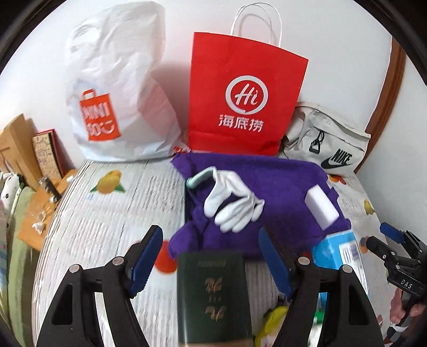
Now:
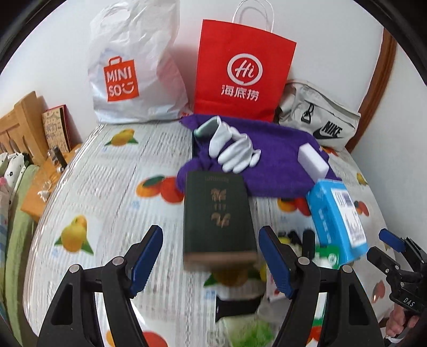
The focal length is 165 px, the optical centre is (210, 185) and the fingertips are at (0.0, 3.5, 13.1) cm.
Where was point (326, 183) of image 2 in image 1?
[334, 239]
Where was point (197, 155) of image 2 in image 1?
[191, 216]
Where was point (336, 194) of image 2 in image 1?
[343, 251]
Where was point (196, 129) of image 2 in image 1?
[189, 179]
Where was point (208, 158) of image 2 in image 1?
[203, 218]
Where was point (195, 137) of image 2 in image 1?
[188, 188]
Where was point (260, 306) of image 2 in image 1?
out of view
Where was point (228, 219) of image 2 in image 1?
[223, 311]
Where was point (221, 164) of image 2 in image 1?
[219, 225]
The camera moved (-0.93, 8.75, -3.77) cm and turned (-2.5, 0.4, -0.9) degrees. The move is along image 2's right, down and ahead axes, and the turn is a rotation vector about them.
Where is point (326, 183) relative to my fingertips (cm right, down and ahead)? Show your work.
In image 1: (334, 239)
Lens distortion: too large to triangulate
Depth ≈ 24.5 cm
Right of the camera ≈ 21.0 cm
Down from the camera ≈ -0.3 cm
From the fingertips = (right, down, depth) - fingertips = (21.0, -0.3, 24.5) - (0.0, 3.5, 13.1) = (21.0, -3.8, 11.4) cm
Between the fingers? no
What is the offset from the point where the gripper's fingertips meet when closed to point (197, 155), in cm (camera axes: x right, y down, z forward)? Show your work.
In image 1: (191, 216)
Lens distortion: small
Without the rotation = (191, 216) rotated by (2.5, -0.4, 0.9) degrees = (190, 208)
Disparity in y = 208 - 155 = 53 px
Pixels from centre = 208 - 185 = 23 px
Depth = (focal length × move down - pixels from centre × move ahead) / disparity = (165 × 8.75 - 23 × (-3.77)) / 53 = (1443.75 - (-86.71)) / 53 = 1530.46 / 53 = 28.9 cm
Right of the camera = (x - centre x) × depth / focal length = (197 - 210) × 28.9 / 165 = -2.3 cm
Down from the camera = (y - centre y) × depth / focal length = (155 - 185) × 28.9 / 165 = -5.3 cm
From the fingertips = (right, down, depth) - fingertips = (-2.3, -5.3, 28.9) - (0.0, 3.5, 13.1) = (-2.3, -8.8, 15.8) cm
Between the fingers? no
